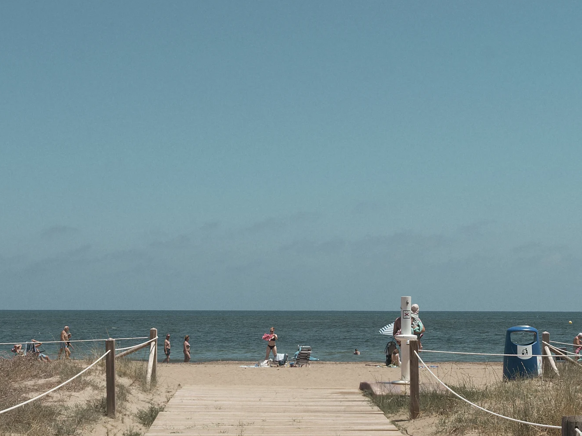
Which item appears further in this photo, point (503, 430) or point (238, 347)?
point (238, 347)

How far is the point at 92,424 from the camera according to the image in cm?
1119

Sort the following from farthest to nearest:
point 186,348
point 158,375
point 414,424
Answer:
1. point 186,348
2. point 158,375
3. point 414,424

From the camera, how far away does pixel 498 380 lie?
60.5 feet

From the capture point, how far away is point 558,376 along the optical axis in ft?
43.1

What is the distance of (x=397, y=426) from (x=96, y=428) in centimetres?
443

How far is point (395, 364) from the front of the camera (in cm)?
3001

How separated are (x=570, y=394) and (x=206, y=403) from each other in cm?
650

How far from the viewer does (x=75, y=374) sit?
1430 cm

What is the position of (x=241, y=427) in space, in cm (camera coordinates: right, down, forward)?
(-74, 311, 1186)

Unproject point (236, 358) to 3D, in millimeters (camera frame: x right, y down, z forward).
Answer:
(-3209, 8208, 46792)

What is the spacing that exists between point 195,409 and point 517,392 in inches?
202

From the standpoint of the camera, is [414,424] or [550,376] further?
[550,376]

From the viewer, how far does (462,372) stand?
2483 cm

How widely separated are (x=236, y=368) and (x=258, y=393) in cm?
1279

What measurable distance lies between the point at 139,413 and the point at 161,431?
164cm

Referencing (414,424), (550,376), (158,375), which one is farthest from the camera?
(158,375)

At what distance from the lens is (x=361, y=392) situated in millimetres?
15534

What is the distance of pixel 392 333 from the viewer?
2413 cm

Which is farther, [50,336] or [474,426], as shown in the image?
[50,336]

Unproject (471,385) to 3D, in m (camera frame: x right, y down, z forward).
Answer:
(3.23, 3.03, 14.69)

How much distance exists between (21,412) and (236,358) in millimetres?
36876

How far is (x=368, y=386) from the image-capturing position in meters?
15.4
